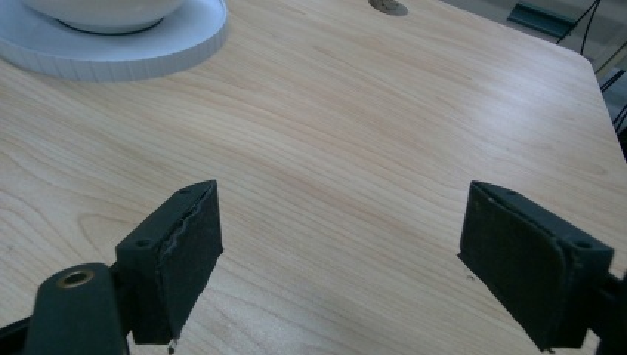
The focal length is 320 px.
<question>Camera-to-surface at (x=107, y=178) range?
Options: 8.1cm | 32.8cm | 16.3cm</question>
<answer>16.3cm</answer>
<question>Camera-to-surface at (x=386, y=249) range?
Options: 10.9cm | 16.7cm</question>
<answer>16.7cm</answer>
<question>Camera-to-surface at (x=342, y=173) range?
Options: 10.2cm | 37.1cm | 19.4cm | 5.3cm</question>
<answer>19.4cm</answer>
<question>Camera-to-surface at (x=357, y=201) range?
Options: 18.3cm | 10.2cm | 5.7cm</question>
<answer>18.3cm</answer>
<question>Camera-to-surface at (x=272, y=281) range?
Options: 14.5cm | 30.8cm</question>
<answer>14.5cm</answer>
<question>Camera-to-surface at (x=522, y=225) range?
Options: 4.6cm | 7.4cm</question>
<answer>7.4cm</answer>
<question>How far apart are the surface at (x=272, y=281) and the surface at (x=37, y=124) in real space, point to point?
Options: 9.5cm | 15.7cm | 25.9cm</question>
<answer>15.7cm</answer>
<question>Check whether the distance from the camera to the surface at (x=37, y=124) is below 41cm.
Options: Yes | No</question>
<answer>Yes</answer>
